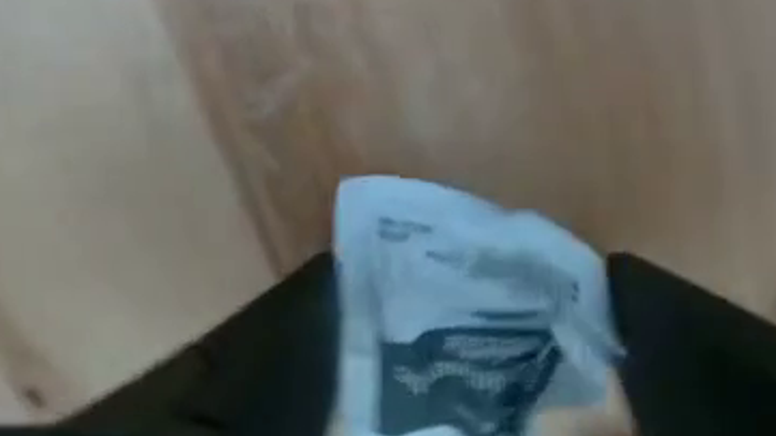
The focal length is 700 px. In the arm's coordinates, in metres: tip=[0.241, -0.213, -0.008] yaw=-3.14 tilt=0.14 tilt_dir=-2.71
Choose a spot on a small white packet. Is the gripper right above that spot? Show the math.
Small white packet: at (478, 327)
Going straight down, the gripper lands at: (470, 275)
Error right in the picture ≈ -0.002 m
Error up in the picture ≈ -0.002 m
Picture right, in the arm's axes = (cos(yaw), sin(yaw)) = (cos(-3.14), sin(-3.14)) = (-1.000, -0.002)
Picture up, in the arm's axes = (-sin(yaw), cos(yaw)) = (0.002, -1.000)
Move = error right × picture right + error up × picture up = -0.002 × (-1.000, -0.002) + (-0.002) × (0.002, -1.000) = (0.002, 0.002) m
New position = tip + move = (0.241, -0.213) + (0.002, 0.002) = (0.243, -0.211) m
Length of the move = √(0.002² + 0.002²) = 0.003 m
Lined up (within 0.02 m)? 0.003 < 0.02, so yes
